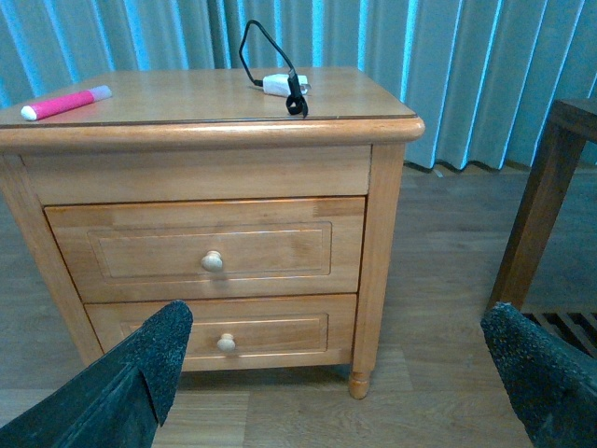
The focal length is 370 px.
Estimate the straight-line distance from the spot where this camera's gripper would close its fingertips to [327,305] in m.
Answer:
0.42

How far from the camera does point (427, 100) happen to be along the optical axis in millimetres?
1314

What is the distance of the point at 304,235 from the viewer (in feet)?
1.48

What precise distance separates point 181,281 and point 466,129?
1237 millimetres

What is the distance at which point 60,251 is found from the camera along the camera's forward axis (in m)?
0.45

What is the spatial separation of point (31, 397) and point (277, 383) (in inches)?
17.27

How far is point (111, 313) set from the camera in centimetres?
50.1

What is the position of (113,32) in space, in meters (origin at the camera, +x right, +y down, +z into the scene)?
(-0.593, -0.628, 1.173)

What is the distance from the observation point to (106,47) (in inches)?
46.95

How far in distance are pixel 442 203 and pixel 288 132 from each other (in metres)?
0.99

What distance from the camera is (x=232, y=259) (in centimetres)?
46.3

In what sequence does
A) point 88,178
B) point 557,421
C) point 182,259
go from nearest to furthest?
point 557,421
point 88,178
point 182,259

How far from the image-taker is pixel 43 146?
0.37 meters

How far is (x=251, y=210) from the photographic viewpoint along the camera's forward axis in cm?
42.8

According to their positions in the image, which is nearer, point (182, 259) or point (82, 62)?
point (182, 259)

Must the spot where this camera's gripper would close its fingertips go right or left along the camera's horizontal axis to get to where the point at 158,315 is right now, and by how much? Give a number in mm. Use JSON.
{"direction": "left", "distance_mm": 41}

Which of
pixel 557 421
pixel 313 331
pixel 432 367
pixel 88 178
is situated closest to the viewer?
pixel 557 421

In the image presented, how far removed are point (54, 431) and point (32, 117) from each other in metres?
0.42

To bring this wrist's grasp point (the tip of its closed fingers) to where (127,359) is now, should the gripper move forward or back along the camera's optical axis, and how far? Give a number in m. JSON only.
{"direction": "back", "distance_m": 0.027}

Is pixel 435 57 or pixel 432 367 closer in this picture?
pixel 432 367

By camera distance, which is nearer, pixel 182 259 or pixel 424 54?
pixel 182 259

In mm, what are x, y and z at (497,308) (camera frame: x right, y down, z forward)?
(52, 21, 97)

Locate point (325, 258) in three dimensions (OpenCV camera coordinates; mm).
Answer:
(33, 37, 470)

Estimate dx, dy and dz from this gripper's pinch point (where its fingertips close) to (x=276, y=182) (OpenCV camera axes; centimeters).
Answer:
(-3.3, -7.4, 31.2)

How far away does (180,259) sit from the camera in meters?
0.46

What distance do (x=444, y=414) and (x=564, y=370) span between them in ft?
2.10

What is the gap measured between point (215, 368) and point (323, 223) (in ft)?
0.98
